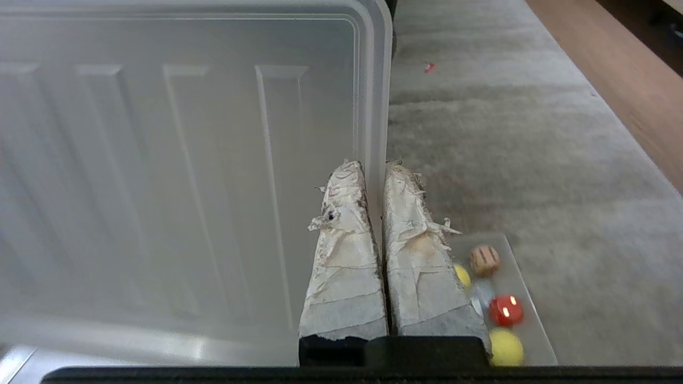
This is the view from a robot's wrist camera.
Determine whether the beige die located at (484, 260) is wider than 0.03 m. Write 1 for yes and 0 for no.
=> 1
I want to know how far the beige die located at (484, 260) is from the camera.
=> roughly 0.716 m
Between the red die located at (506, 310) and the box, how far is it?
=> roughly 0.051 m
